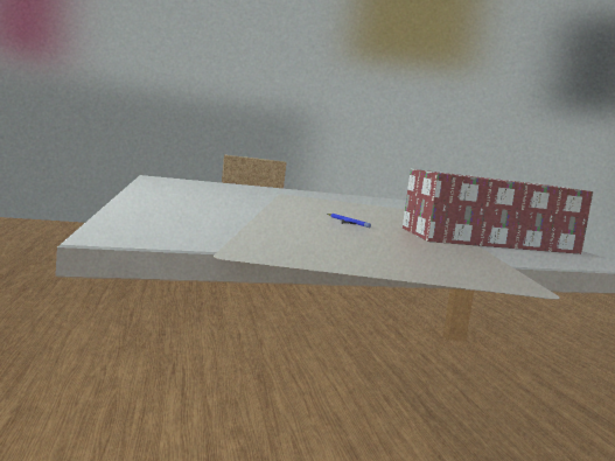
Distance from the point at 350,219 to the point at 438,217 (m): 0.14
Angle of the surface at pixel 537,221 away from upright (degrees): 0
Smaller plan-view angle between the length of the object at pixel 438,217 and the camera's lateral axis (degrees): 10
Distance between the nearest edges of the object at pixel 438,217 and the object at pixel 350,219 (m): 0.06
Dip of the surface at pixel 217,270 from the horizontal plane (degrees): 90
